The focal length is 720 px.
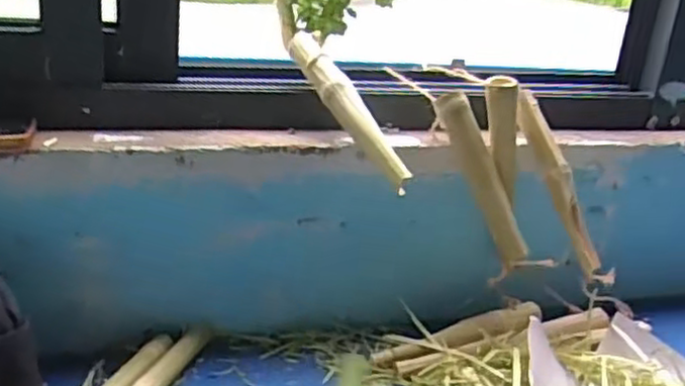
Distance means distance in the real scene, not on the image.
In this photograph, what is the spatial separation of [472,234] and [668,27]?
0.319m

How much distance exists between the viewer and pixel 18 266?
1.878 ft

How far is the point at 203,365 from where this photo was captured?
0.616 m

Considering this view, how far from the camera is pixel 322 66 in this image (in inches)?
25.63

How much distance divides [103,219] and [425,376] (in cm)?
30.2

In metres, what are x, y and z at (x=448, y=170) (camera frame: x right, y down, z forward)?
(0.099, -0.021, 0.676)

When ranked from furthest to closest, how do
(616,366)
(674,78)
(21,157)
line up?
1. (674,78)
2. (616,366)
3. (21,157)

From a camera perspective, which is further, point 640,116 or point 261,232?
point 640,116

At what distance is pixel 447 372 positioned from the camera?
62.3 cm

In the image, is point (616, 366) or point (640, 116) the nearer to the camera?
point (616, 366)

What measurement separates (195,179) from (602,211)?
0.421m

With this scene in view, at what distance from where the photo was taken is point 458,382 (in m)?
0.615

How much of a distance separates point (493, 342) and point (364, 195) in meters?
0.177

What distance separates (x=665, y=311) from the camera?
32.89 inches

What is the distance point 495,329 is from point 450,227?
0.339 feet

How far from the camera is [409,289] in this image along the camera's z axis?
69.7 cm

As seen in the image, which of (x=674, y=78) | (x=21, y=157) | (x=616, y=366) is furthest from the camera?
(x=674, y=78)

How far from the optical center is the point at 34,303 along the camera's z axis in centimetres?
59.3

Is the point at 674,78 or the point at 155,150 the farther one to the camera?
the point at 674,78

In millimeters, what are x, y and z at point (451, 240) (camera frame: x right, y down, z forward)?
(104, 46, 693)

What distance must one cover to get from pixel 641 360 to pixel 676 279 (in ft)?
0.759

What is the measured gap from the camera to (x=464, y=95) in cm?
64.4

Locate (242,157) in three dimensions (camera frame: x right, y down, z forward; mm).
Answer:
(-84, -30, 609)
